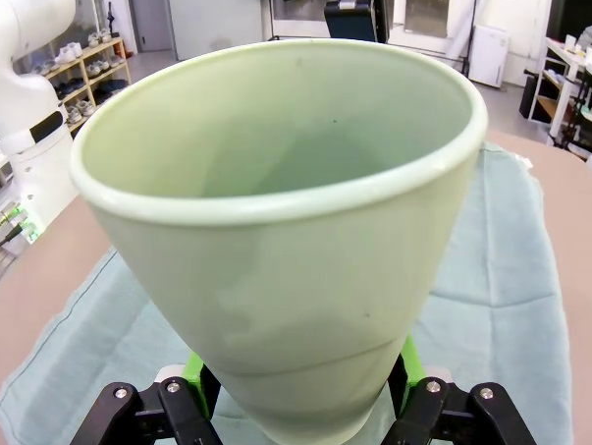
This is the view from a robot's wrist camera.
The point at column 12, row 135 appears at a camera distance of 37 cm.
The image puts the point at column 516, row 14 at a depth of 248 cm.
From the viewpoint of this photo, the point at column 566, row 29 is 225 cm away.
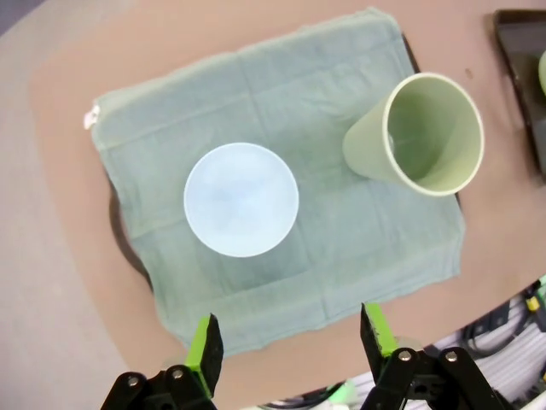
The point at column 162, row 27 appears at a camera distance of 32 cm.
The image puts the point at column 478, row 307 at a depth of 43 cm.
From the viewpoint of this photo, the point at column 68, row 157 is 32 cm away.
